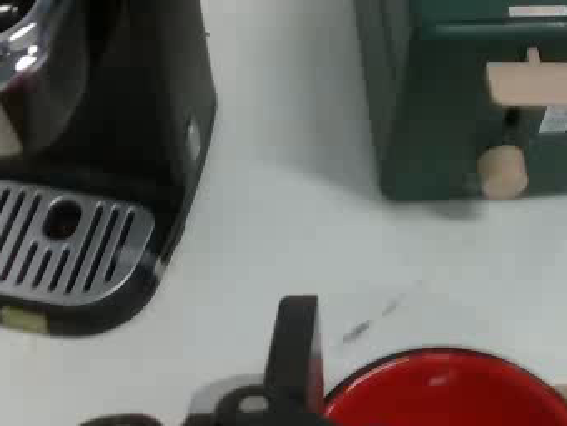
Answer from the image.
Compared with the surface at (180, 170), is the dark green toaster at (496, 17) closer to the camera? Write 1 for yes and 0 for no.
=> 1
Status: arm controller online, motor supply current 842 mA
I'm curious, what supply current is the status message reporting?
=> The motor supply current is reported as 842 mA.
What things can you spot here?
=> Coffee machine, green toaster, red bowl, black gripper
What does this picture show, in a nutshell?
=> It shows a robot gripper's view of a white surface with kitchen items on it.
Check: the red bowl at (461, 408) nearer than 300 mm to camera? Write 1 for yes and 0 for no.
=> 0
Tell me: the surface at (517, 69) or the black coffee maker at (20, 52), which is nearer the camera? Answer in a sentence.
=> From the camera's viewpoint, the closer of the surface at (517, 69) and the black coffee maker at (20, 52) is the black coffee maker at (20, 52).
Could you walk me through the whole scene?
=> A black coffee machine with a slotted silver drip tray stands on the left of a white surface, and a dark green appliance that looks like a toaster, with a light wooden-looking lever and knob, is at the upper right. At the bottom, a black gripper reaches in beside a round red bowl-like container with a dark rim.
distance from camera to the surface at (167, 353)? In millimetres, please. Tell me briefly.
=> The scene depth at the surface at (167, 353) is 567 mm.
